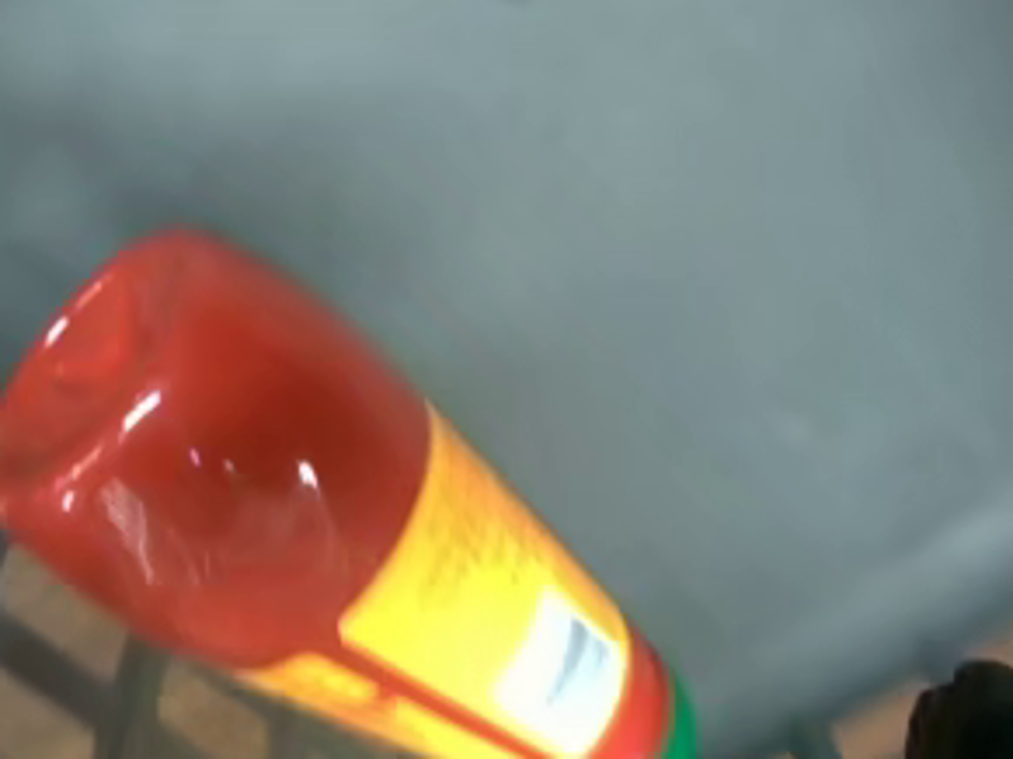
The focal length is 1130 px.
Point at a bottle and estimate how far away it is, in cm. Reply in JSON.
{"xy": [238, 482], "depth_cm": 16.5}
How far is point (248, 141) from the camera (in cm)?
19.6
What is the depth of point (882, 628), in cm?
25.6
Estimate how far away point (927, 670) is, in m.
0.251
